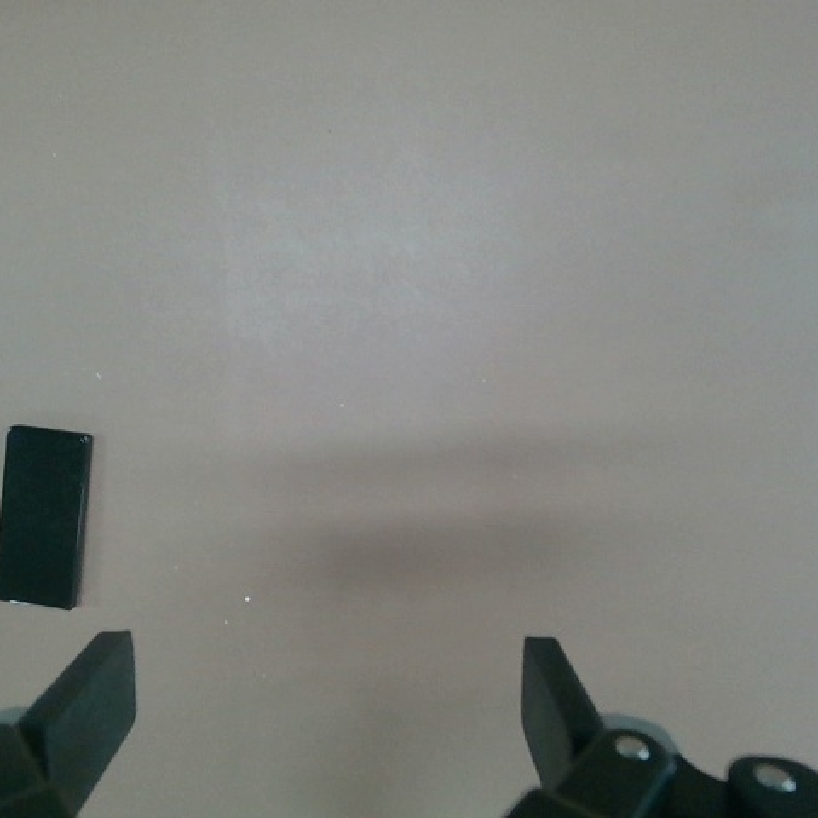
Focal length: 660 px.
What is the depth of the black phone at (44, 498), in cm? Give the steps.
Real size ≈ 15.5 cm
Opposite edges: (35, 603), (50, 430)
Size in the image = √((50 − 35)² + (603 − 430)²) = 174 px
Distance = focal length × real size / size in the image = 660 × 15.5 / 174 = 58.8 cm
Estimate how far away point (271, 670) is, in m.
0.59
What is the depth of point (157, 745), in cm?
60.3
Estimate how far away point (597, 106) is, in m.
0.54
